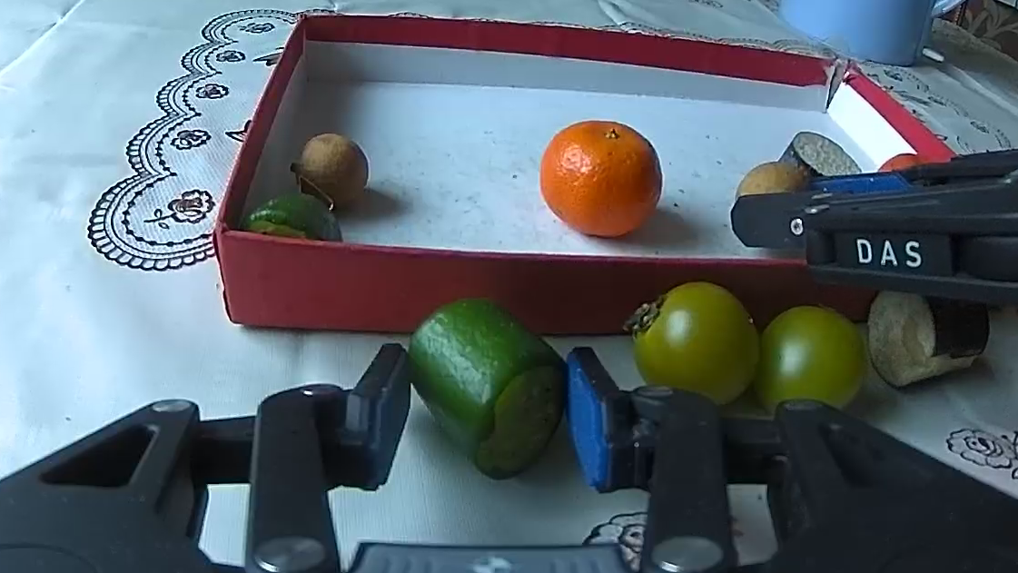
Stitching this image onto the left end of a panorama, would the patterned white cloth near (7,151) sit nearer the stitch line than the far edge? no
Scanning sideways across the image, starting from which edge, left or right, would the patterned white cloth near (7,151) turn up sooner? left
